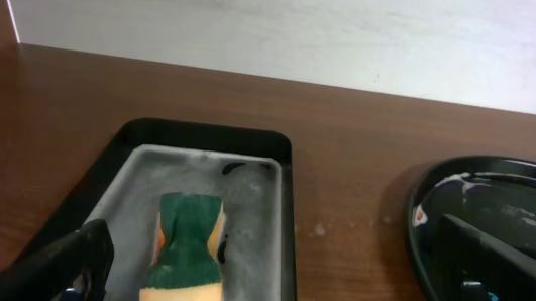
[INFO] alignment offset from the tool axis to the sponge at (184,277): 6 cm left; 12 cm down
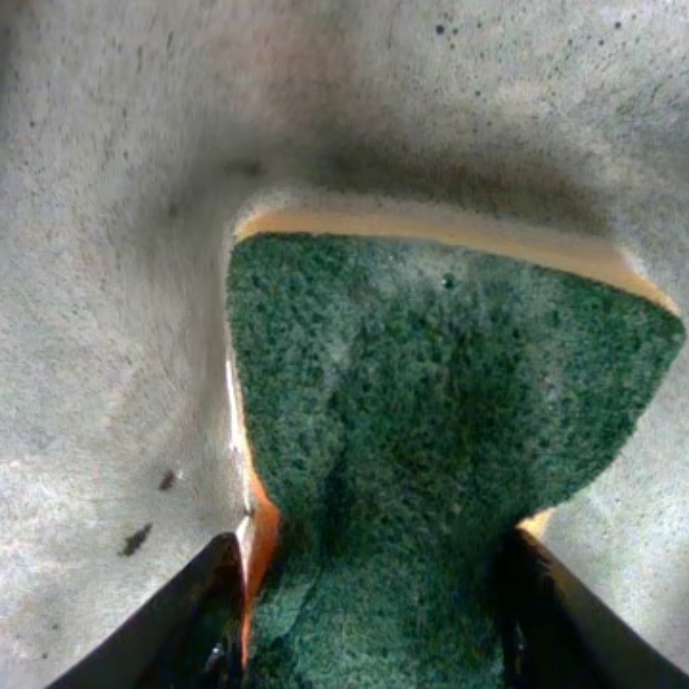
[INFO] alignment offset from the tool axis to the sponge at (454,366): 1 cm right; 4 cm up
